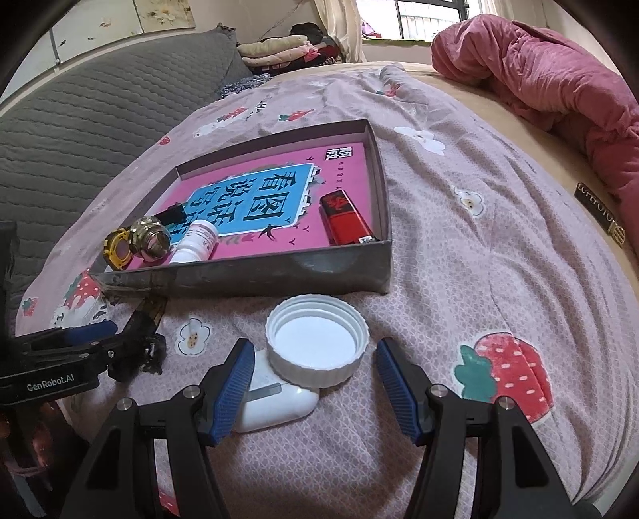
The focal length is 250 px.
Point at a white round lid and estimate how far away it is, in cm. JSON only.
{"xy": [318, 337], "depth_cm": 11.5}
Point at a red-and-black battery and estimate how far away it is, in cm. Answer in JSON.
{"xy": [347, 228], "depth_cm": 14.9}
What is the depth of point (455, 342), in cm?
10.7
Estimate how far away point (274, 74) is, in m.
1.303
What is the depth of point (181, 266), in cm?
14.1
